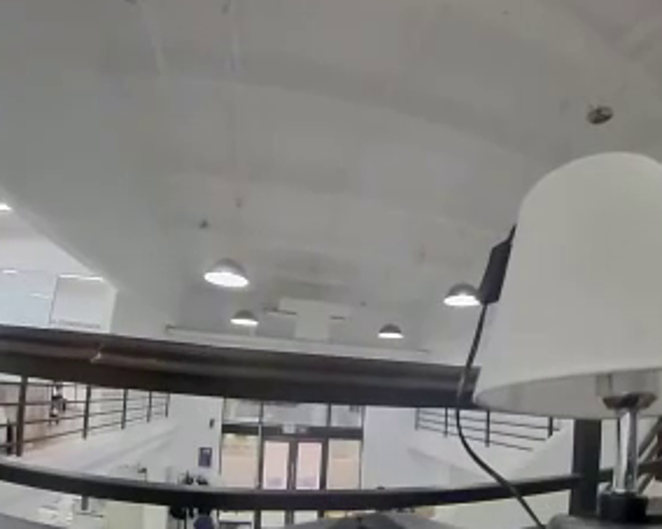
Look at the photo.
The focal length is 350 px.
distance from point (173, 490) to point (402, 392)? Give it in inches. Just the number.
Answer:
15
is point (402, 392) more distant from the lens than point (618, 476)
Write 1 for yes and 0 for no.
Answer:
1
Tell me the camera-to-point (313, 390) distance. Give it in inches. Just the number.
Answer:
19
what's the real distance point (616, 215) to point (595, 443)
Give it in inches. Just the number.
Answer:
26
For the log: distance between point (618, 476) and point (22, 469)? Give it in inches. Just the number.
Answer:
29
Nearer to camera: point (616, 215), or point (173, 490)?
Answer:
point (616, 215)
